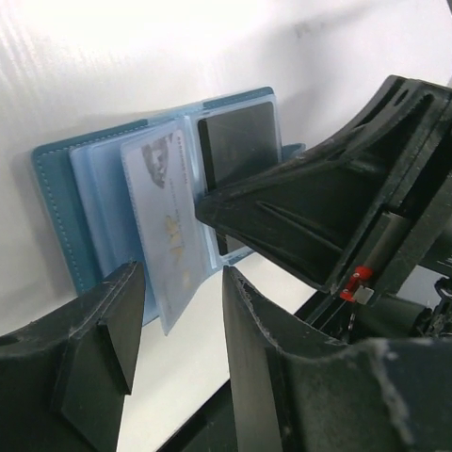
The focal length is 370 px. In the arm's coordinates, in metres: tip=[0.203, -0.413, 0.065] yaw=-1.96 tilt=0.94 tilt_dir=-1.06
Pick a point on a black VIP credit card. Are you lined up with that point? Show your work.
Black VIP credit card: at (238, 140)
Spot straight below the gripper: (138, 252)
Gap right in the image ~ 0.073 m
Gap up in the image ~ 0.052 m
Image right, in the arm's axes = (cos(yaw), sin(yaw)) = (cos(-1.96), sin(-1.96)) = (-0.379, -0.925)
Image up, in the arm's axes = (-sin(yaw), cos(yaw)) = (0.925, -0.379)
Move = gap right * image right + gap up * image up = 0.073 * (-0.379, -0.925) + 0.052 * (0.925, -0.379) = (0.020, -0.087) m
Goal = tip + move = (0.203, -0.413) + (0.020, -0.087) = (0.223, -0.500) m
Length of the move = sqrt(0.020**2 + (-0.087)**2) = 0.089 m
Lined up (within 0.02 m)? 0.089 >= 0.02, so no
